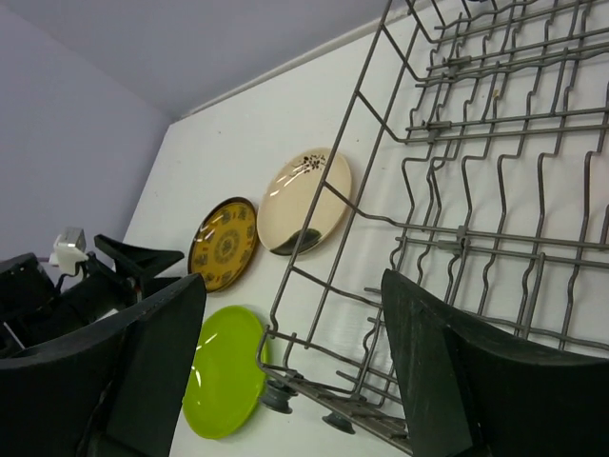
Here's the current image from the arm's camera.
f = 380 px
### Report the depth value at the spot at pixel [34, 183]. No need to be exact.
about 73 centimetres

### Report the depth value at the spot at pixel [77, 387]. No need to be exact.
about 7 centimetres

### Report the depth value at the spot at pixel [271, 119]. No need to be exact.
about 62 centimetres

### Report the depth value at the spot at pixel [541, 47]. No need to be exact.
about 35 centimetres

